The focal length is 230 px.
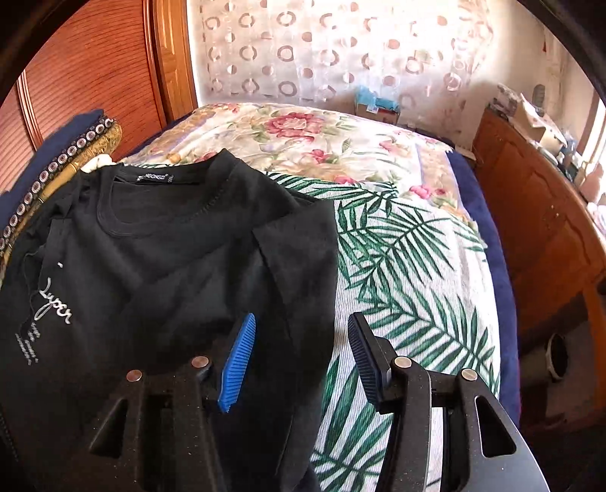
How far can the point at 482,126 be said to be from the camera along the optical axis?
112.0cm

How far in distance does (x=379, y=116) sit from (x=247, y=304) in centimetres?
154.6

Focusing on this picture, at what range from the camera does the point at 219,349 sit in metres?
0.08

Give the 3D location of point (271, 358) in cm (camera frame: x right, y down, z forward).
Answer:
(-1.6, 5.0, 11.4)

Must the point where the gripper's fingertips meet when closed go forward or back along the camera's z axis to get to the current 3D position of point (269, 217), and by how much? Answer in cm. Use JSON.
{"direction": "forward", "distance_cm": 3.8}

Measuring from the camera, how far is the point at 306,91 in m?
1.42

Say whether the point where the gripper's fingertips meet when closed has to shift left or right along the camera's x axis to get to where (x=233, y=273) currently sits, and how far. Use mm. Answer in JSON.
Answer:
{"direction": "left", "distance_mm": 44}

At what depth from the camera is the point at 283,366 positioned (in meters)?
0.11

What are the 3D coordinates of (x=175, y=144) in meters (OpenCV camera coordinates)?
(-0.469, -0.432, 0.716)

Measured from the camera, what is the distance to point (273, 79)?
4.538ft

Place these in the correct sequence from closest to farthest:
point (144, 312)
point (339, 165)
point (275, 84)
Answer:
point (144, 312) < point (339, 165) < point (275, 84)

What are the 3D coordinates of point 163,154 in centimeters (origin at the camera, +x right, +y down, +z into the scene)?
(-47.9, -37.0, 66.2)

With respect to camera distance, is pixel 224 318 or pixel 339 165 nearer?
pixel 224 318

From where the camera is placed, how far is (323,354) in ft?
0.38

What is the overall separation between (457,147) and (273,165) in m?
1.51

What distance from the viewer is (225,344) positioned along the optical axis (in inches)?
3.41

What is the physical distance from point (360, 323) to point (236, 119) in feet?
3.52

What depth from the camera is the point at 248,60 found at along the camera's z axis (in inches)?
50.16

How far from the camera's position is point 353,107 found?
142.8 centimetres

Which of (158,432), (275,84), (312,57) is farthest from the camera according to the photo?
(275,84)

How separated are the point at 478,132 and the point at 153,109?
205.6 cm

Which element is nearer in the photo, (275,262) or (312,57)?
(275,262)

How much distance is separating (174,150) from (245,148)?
10.59 inches

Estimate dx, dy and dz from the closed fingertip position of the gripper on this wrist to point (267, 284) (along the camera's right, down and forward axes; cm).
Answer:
(-2.1, -2.3, 0.9)

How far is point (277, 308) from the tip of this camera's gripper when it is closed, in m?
0.02

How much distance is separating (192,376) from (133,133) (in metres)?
1.20

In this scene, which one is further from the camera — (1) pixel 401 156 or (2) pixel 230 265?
(1) pixel 401 156
